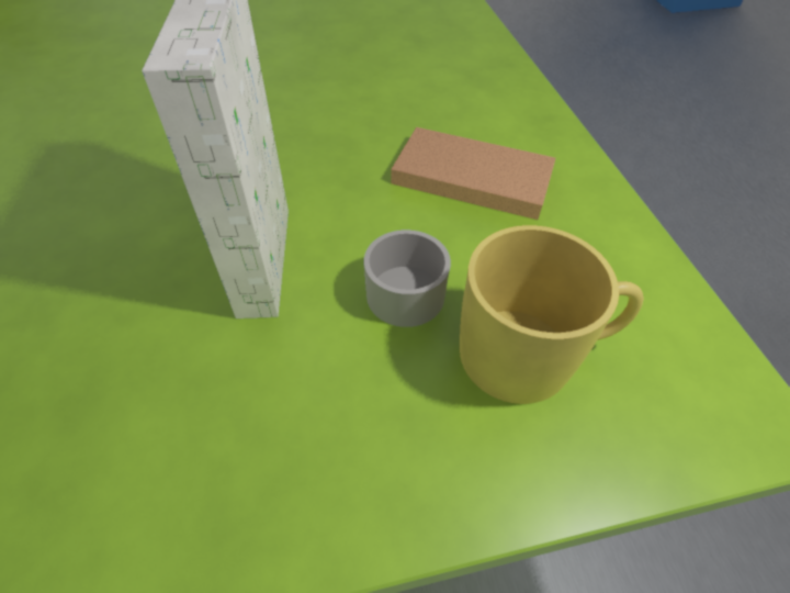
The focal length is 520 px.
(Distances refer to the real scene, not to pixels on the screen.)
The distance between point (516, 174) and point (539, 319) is 7 inches.
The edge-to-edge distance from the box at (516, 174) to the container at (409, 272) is 4 inches.
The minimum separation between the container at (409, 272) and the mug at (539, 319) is 1 inch.
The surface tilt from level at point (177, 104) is 90 deg.
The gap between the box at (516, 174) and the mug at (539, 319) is 5 inches.
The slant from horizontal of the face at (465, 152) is 0 deg.
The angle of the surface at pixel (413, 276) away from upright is 90 deg.
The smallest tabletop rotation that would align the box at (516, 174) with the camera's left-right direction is 20 deg.
